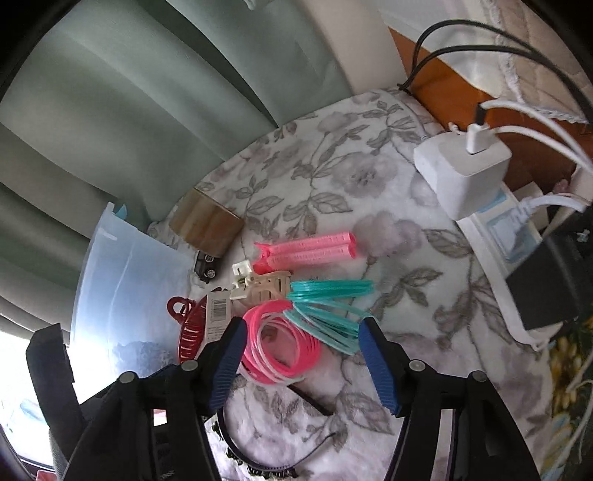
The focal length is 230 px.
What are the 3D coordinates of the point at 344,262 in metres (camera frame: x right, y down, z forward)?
(0.038, 0.002, 0.193)

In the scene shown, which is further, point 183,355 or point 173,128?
point 173,128

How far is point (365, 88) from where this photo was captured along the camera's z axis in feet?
0.85

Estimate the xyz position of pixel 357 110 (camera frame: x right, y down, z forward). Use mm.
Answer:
(77, -203, 254)

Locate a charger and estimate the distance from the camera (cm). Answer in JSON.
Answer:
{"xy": [460, 170], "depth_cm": 8.8}

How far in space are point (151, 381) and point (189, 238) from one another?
7.56 inches

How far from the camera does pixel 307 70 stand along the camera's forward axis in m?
0.23

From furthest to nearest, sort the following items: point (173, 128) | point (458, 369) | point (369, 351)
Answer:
point (173, 128), point (458, 369), point (369, 351)

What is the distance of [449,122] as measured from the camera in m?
0.15

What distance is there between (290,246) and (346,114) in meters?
0.21

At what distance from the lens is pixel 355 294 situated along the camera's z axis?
0.533 feet

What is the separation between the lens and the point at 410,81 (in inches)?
7.82

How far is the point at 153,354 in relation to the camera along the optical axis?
0.24 meters

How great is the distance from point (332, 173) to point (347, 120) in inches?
3.79

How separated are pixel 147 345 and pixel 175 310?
0.07 meters

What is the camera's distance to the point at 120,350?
194mm

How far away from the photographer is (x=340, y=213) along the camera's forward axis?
0.697ft

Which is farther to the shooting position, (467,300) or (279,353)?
(279,353)
